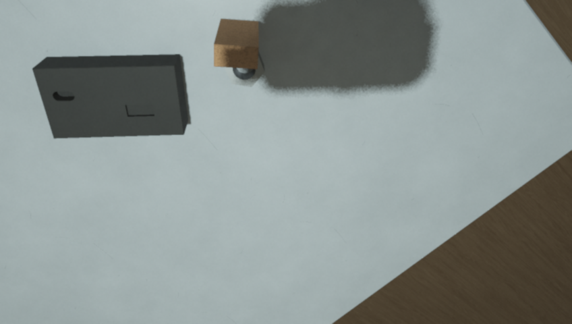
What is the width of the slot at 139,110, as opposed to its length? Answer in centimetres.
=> Roughly 1.1 centimeters.
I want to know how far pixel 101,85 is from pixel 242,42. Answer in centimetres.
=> Roughly 13.7 centimeters.
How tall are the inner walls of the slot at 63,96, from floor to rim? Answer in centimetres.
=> Roughly 1.0 centimeters.
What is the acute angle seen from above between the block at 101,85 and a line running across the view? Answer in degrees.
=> Roughly 0 deg.
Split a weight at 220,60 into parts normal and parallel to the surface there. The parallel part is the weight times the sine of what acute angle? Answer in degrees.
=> Roughly 0 deg.
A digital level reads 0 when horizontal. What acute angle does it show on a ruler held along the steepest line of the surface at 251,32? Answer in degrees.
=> Roughly 90 deg.
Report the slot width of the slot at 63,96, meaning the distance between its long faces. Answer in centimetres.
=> Roughly 0.9 centimeters.
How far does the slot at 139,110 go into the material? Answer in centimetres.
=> Roughly 0.3 centimeters.
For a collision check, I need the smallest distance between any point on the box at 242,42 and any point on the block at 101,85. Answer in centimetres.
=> Roughly 4.0 centimeters.
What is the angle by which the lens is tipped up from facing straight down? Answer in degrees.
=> Roughly 32 deg.
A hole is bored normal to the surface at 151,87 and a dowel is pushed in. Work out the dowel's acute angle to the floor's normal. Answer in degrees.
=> Roughly 0 deg.
